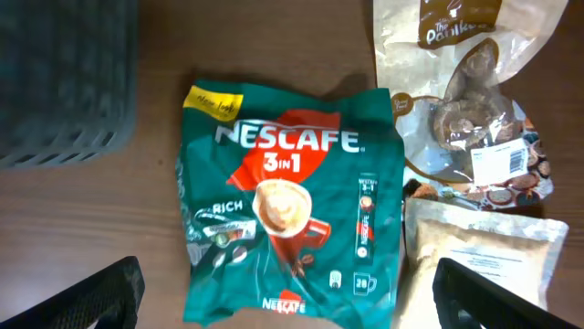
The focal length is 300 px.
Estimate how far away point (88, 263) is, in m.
0.318
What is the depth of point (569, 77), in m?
0.309
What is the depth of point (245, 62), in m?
0.321
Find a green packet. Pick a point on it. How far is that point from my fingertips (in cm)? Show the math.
Where the fingertips would meet: pixel (288, 272), depth ≈ 9.5 cm
Green packet: pixel (290, 161), depth ≈ 25.1 cm
Forward = object depth - fingertip depth = 25.1 - 9.5 = 15.6 cm
Right of the fingertips ≈ 0.1 cm
Down from the fingertips ≈ -3.7 cm
Distance = sqrt(forward^2 + right^2 + down^2) = sqrt(15.6^2 + 0.1^2 + (-3.7)^2) = 16.0 cm
